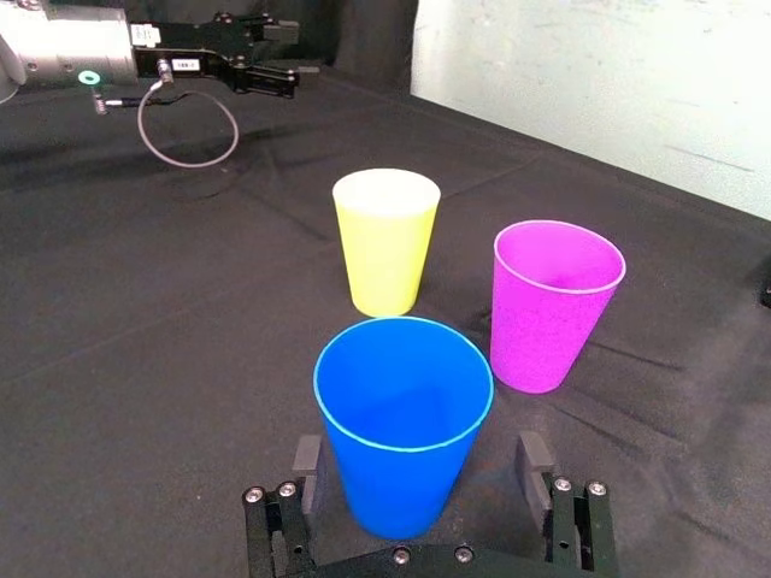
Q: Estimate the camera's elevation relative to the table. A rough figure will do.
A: 208 mm
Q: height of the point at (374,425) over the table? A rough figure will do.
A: 26 mm
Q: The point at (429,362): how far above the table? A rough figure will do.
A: 62 mm
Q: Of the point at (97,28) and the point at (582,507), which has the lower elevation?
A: the point at (582,507)
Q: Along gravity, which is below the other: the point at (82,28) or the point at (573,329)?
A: the point at (573,329)
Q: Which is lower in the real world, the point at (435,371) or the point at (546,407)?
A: the point at (546,407)
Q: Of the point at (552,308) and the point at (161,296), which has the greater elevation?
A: the point at (552,308)
